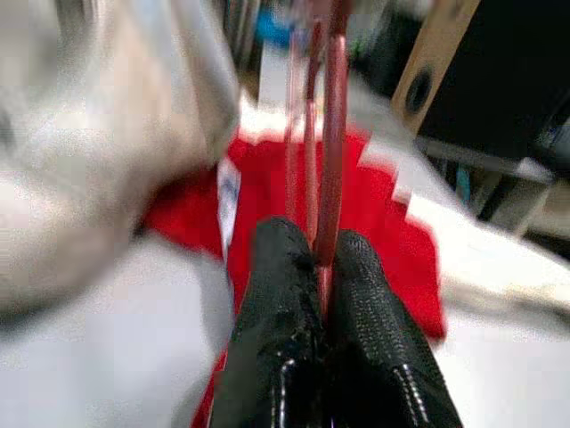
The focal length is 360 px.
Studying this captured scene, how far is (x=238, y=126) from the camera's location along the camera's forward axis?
32.7cm

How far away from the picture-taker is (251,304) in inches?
2.55

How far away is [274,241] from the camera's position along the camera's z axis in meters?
0.077

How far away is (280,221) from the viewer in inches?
3.32

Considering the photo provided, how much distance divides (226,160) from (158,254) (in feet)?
0.307

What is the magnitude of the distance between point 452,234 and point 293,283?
0.342 m

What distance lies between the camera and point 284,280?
0.065m

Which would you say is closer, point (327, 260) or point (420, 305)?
point (327, 260)

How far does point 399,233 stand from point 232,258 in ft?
0.520

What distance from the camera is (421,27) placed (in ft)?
2.817

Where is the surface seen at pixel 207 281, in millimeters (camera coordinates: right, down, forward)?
(-57, 51, 267)

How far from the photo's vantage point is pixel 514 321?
34.7 cm

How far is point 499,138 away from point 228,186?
2.444ft

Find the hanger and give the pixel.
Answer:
(331, 124)

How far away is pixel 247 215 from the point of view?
27.0 cm

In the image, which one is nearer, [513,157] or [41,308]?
[41,308]

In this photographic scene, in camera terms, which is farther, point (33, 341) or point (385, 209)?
point (385, 209)

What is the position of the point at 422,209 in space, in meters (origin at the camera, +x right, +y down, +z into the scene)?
(0.144, -0.002, 0.379)
